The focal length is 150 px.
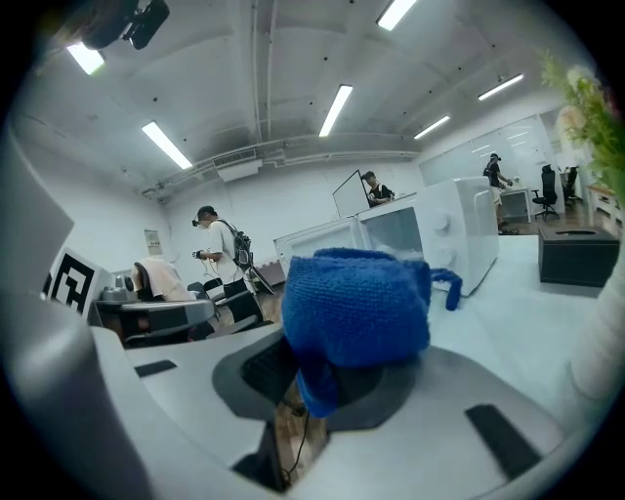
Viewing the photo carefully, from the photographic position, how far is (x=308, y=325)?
7.1 cm

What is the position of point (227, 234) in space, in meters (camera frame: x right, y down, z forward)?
(-0.973, -0.167, 1.494)

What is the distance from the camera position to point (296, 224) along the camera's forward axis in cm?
379.4

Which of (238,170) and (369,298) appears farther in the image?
(238,170)

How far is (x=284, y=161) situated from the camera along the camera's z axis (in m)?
3.256

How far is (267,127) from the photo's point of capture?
254.9cm

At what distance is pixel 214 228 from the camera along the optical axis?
4.696ft

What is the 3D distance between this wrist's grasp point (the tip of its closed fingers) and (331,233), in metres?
0.516

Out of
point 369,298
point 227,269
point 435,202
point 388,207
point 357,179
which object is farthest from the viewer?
point 357,179

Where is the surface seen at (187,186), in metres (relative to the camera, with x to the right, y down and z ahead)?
(-3.438, -1.722, 3.058)

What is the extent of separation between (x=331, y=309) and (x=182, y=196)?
4863mm

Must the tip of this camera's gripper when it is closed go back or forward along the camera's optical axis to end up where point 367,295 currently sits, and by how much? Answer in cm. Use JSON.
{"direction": "back", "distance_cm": 4.7}

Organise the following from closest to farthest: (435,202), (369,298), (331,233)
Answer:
(369,298), (435,202), (331,233)

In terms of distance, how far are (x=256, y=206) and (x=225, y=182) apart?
3.630 ft

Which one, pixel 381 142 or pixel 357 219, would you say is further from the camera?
pixel 381 142

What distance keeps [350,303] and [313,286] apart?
1.8cm

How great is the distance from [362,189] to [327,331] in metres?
2.475

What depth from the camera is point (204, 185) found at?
10.454 feet

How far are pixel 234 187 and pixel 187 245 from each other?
194.3cm

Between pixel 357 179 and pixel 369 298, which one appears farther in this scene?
pixel 357 179

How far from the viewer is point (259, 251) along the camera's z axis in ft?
11.778

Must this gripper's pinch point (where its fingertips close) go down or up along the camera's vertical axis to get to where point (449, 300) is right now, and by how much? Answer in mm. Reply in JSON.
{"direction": "down", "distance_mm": 60}

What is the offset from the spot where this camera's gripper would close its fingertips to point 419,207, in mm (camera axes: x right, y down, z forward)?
(277, -163, 221)

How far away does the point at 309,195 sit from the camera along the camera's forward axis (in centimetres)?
385.9

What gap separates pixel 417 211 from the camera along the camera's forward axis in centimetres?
34.0

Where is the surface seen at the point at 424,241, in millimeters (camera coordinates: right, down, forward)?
(298, -23, 349)

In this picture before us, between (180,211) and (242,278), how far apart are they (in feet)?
11.049
